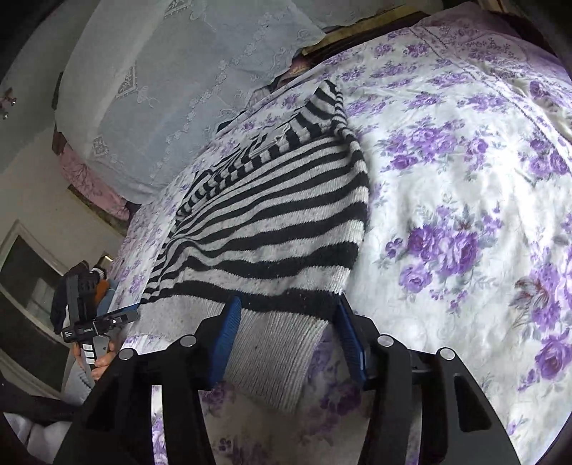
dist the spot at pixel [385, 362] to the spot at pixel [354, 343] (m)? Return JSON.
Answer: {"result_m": 0.015}
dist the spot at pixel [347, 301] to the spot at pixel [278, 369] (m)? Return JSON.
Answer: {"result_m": 0.050}
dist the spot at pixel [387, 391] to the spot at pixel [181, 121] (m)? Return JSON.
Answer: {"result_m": 1.017}
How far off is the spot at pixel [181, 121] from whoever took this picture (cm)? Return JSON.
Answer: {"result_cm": 75.0}
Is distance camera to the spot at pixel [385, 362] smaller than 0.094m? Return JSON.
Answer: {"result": true}
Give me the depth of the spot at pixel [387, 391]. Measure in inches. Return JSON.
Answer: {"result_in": 1.9}
